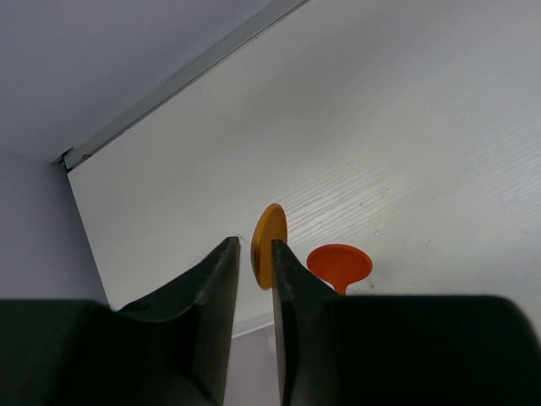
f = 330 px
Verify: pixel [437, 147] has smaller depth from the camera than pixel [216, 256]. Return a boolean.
false
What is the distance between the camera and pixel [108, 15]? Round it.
About 12 inches.
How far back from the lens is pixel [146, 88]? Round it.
16 inches.
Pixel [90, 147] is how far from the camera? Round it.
The camera is 17 inches from pixel [90, 147].
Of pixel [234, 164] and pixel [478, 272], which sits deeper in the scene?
Pixel [234, 164] sits farther back.
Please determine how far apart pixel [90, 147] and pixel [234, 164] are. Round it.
About 9 inches, straight-line.
